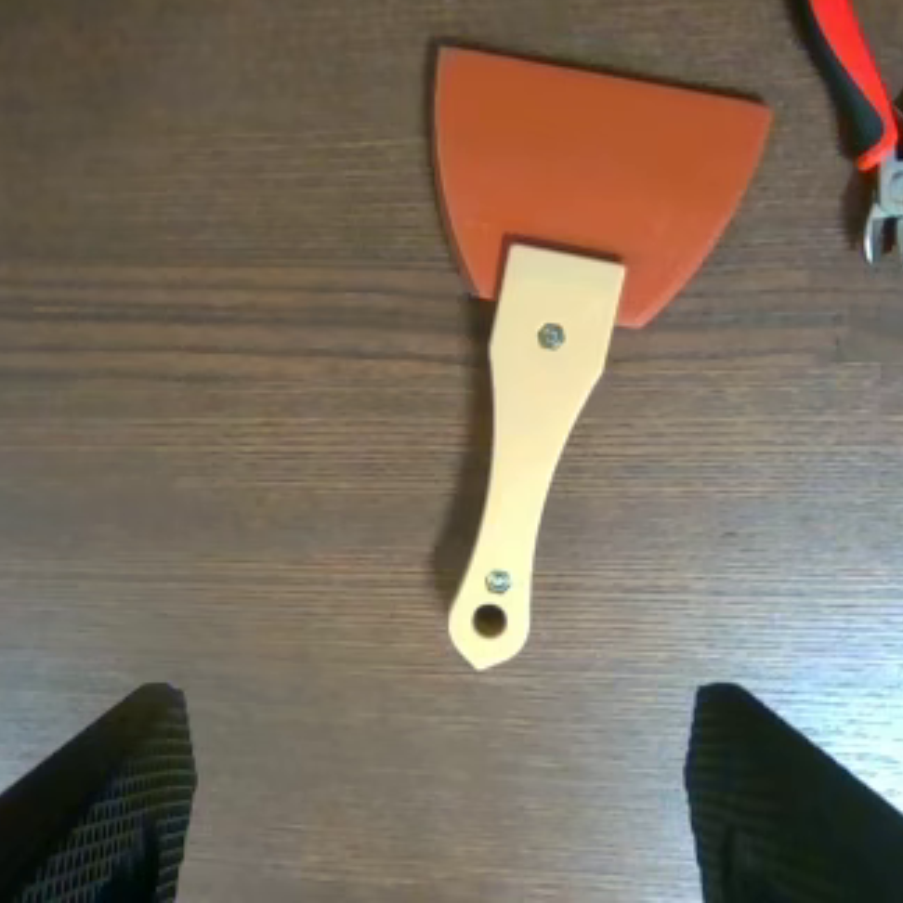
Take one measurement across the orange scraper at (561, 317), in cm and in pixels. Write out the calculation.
Actual span ≈ 18.0 cm
Endpoints: (498, 663), (606, 76)
Span in the image = √((606 − 498)² + (663 − 76)²) = 597 px
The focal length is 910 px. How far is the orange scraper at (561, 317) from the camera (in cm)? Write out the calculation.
Distance = focal length × actual span ÷ span in the image = 910 × 18.0 ÷ 597 = 27.4 cm
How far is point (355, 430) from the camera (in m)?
0.291
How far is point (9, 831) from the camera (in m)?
0.063
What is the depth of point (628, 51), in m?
0.267
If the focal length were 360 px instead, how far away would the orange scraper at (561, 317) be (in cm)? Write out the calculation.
Distance = focal length × actual span ÷ span in the image = 360 × 18.0 ÷ 597 = 10.9 cm
